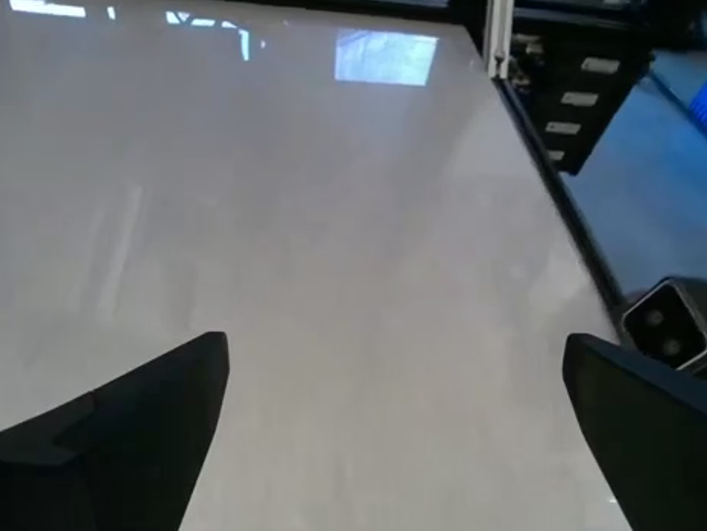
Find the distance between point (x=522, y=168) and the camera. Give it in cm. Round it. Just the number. 39
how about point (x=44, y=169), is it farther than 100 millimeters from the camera yes
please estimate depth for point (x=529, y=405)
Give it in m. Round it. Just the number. 0.26
